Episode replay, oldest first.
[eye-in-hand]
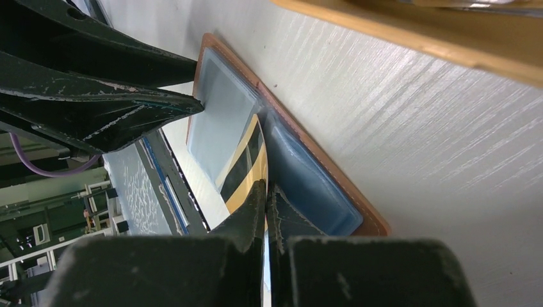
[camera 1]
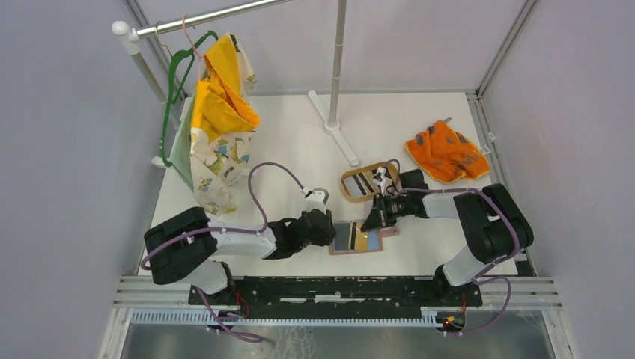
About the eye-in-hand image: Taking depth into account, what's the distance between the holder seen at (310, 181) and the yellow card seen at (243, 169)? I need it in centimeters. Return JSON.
{"value_cm": 5.3}
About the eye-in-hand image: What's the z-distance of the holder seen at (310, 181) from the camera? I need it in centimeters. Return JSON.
{"value_cm": 12.8}
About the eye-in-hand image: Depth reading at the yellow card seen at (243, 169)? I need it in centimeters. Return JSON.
{"value_cm": 16.8}
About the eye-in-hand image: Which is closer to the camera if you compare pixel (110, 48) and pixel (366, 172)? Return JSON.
{"value": "pixel (366, 172)"}
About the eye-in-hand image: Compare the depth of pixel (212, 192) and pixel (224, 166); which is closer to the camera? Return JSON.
{"value": "pixel (224, 166)"}
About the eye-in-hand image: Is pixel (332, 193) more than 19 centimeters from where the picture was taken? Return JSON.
{"value": false}
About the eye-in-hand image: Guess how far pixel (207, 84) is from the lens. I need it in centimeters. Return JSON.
{"value_cm": 18.4}
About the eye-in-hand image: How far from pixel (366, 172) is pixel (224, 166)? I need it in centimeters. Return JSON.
{"value_cm": 10.4}
